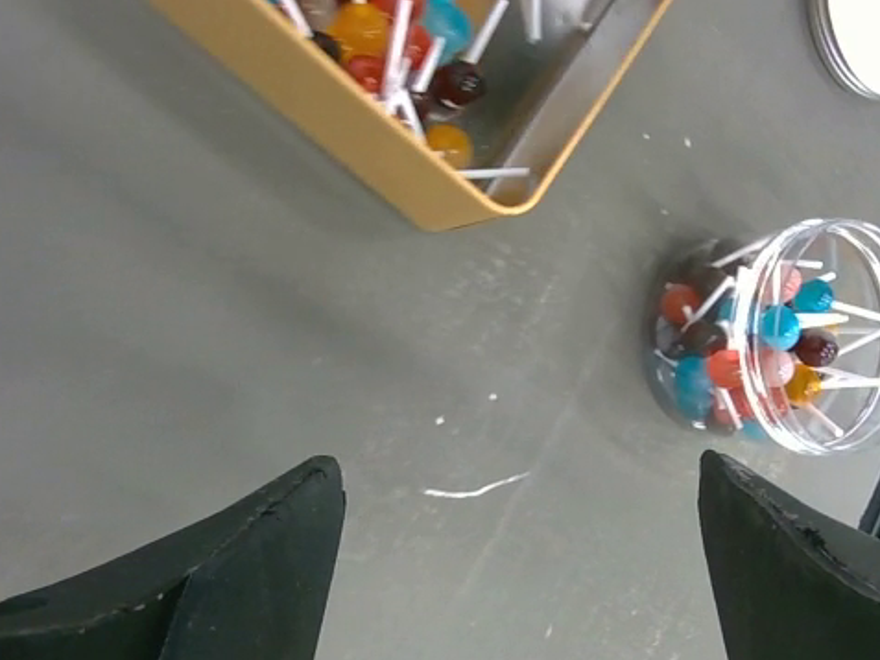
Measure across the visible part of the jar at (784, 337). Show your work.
Physical size ≈ 7.5 cm
Opposite edges: (784, 231), (784, 448)
Apparent size = 448 - 231 = 217 px
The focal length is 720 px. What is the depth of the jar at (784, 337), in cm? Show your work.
Depth = focal length · physical size / apparent size = 720 · 7.5 / 217 = 24.9 cm
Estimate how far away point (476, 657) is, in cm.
25.5
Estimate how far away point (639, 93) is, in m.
0.27
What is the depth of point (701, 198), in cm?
29.0
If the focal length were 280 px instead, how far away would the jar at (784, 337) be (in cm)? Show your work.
Depth = focal length · physical size / apparent size = 280 · 7.5 / 217 = 9.7 cm
